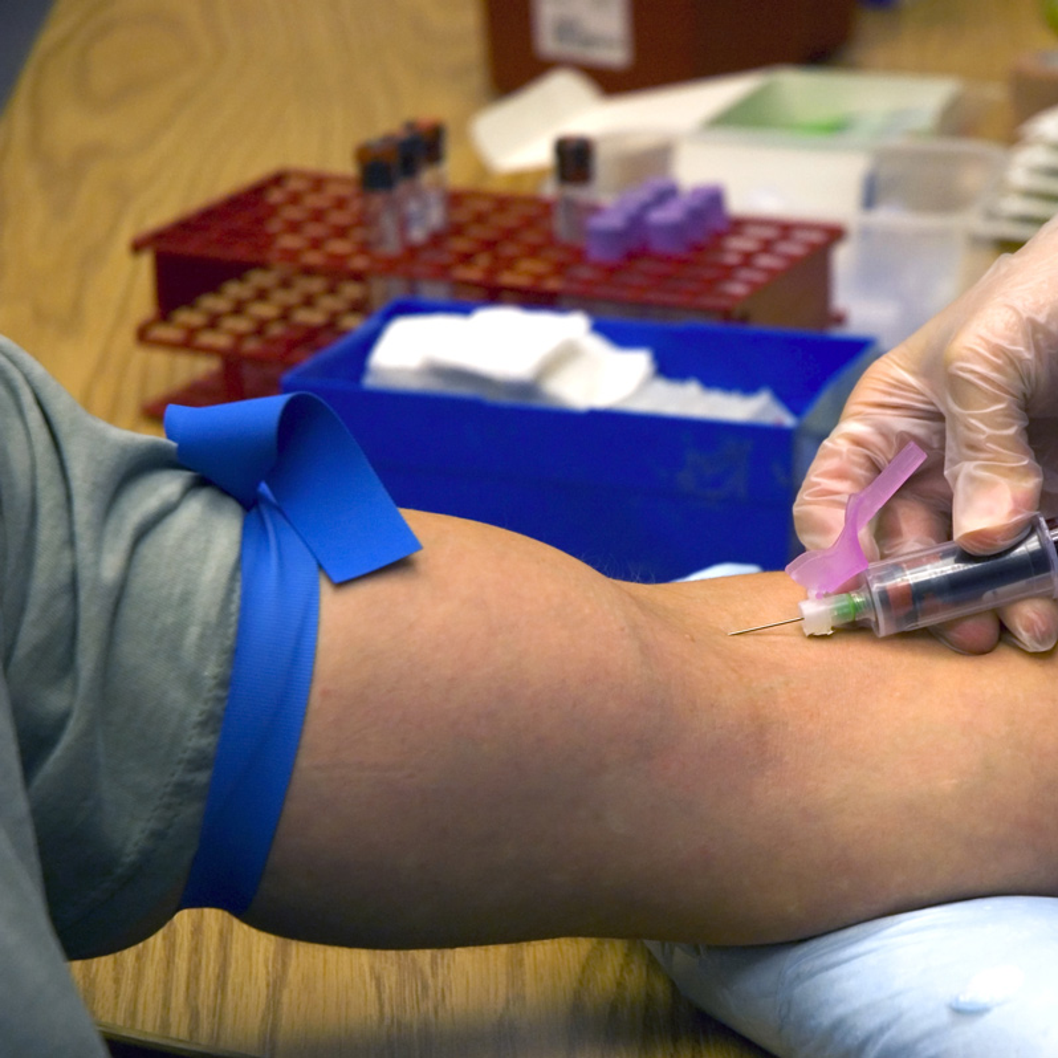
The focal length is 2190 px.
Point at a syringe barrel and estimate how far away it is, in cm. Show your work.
Position in the image: (957, 582)
Edge pixels: (869, 602), (1057, 560)
Apparent span = √((1057 - 869)² + (602 - 560)²) = 193 px
Physical span ≈ 4.8 cm
Distance from the camera = focal length × physical span / apparent span = 2190 × 4.8 / 193 = 54.5 cm
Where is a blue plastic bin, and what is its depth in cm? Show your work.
Position in the image: (606, 456)
Edge pixels: (281, 385), (812, 452)
Apparent span = √((812 - 281)² + (452 - 385)²) = 535 px
Physical span ≈ 17.9 cm
Distance from the camera = focal length × physical span / apparent span = 2190 × 17.9 / 535 = 73.3 cm
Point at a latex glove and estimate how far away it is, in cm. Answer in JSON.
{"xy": [1034, 397], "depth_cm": 57.8}
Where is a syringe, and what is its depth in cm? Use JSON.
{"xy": [1010, 566], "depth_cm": 54.7}
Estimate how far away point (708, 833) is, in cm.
51.3
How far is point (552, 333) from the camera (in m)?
0.769
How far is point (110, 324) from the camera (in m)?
0.955
